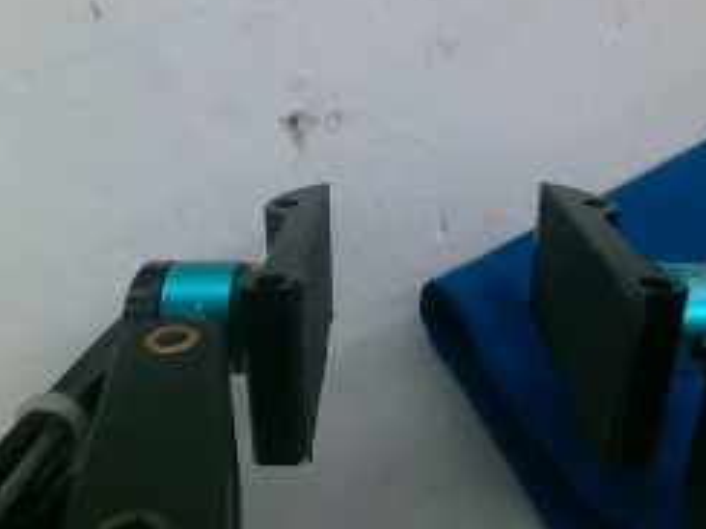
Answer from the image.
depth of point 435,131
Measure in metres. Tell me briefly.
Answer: The depth of point 435,131 is 0.137m.
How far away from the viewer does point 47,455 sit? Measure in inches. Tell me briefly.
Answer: Along the camera's viewing axis, point 47,455 is 2.5in out.
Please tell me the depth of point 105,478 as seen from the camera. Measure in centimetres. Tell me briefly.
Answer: The camera sees point 105,478 at a depth of 5.4cm.
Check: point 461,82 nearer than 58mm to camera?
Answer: no
